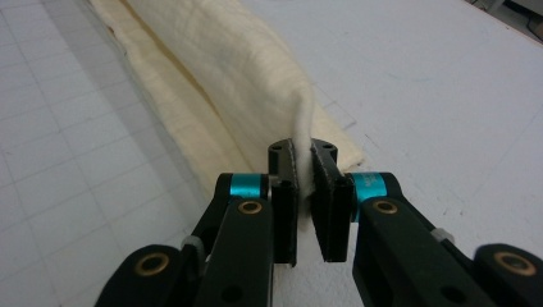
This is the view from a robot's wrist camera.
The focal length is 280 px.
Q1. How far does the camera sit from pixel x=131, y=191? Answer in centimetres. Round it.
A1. approximately 12 cm

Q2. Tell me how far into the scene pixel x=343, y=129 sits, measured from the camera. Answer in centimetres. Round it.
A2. approximately 17 cm

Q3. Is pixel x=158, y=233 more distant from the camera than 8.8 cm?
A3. yes

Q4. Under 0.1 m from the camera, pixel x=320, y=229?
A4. yes

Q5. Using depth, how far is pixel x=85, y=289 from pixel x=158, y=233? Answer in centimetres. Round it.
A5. approximately 3 cm

